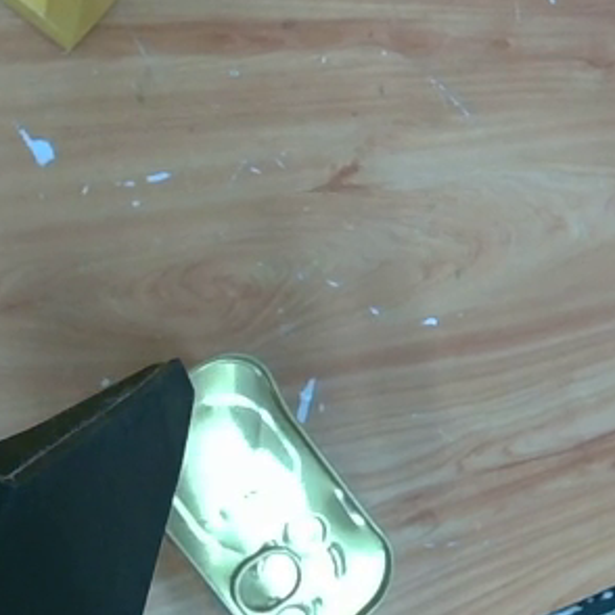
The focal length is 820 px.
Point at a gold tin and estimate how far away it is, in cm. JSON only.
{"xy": [268, 524], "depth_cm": 26.1}
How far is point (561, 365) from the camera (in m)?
0.380
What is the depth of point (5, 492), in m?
0.088
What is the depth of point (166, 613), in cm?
28.8
